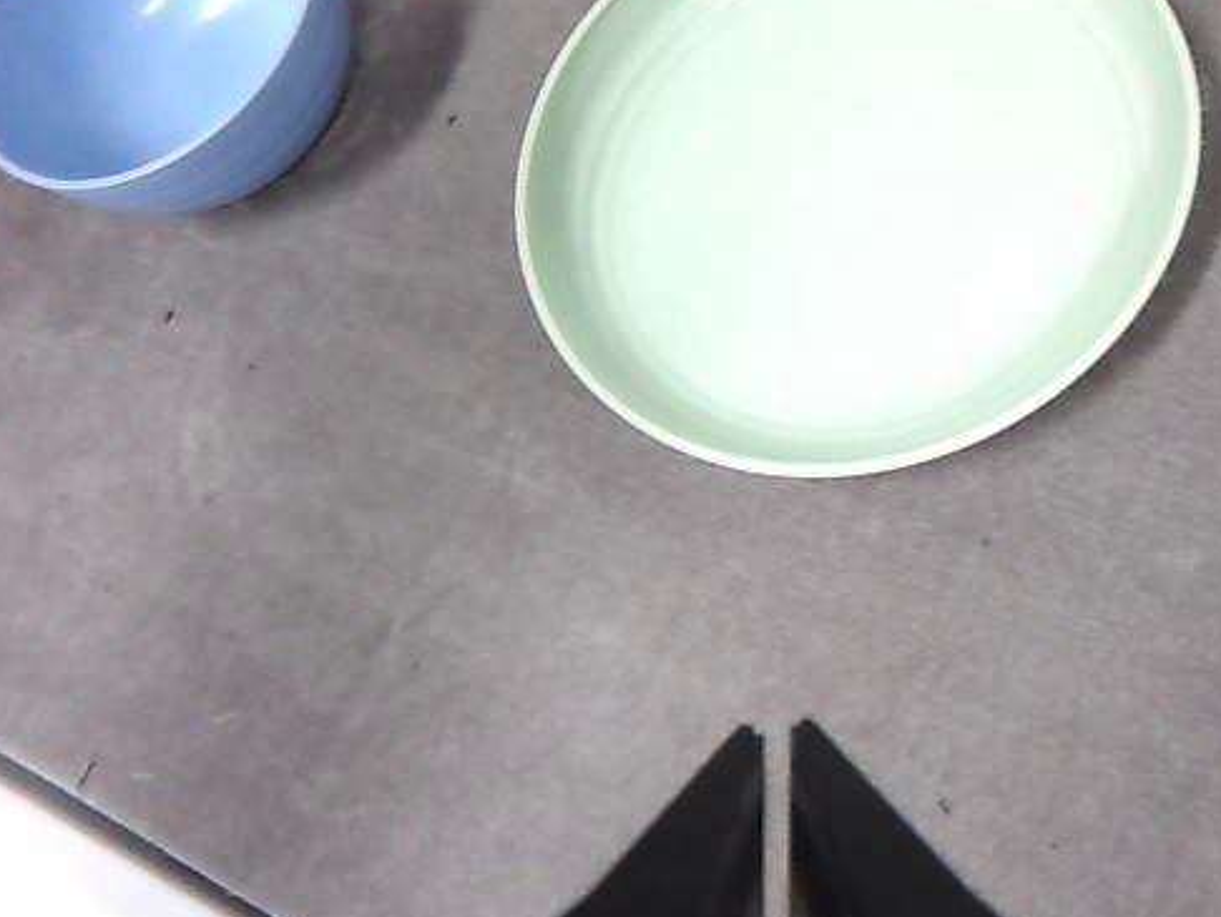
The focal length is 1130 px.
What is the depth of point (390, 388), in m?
0.376
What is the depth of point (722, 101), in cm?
37.5
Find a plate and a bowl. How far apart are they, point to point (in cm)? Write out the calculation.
Plate: at (857, 172), depth ≈ 35.9 cm
Bowl: at (162, 41), depth ≈ 43.2 cm
Gap in the image plane ≈ 26.8 cm
Depth gap = 43.2 − 35.9 = 7.3 cm
Distance = √(gap in the image plane² + depth gap²) = √(26.8² + 7.3²) = 27.8 cm
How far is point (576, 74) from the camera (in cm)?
37.3
